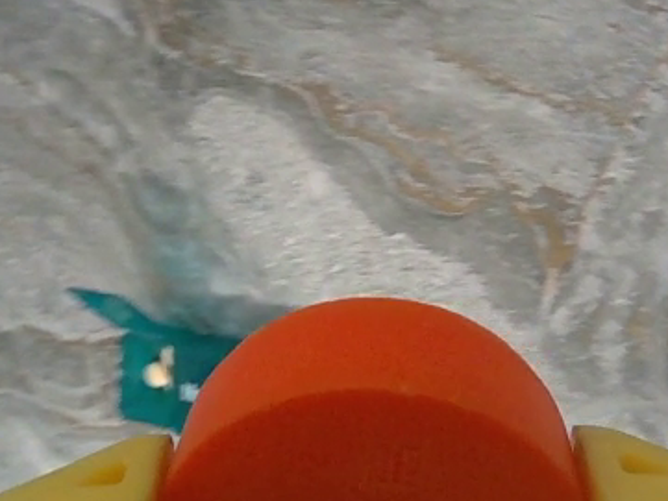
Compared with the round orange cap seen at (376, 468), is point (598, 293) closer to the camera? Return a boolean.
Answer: False
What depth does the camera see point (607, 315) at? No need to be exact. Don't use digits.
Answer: Twenty-five centimetres
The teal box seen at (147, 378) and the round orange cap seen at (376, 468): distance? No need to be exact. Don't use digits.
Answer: Twenty-seven centimetres
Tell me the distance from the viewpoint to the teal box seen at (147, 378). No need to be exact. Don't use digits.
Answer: Thirty-three centimetres
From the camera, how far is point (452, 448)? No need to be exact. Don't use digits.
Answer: Eight centimetres
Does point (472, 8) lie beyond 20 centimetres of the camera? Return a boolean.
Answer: True
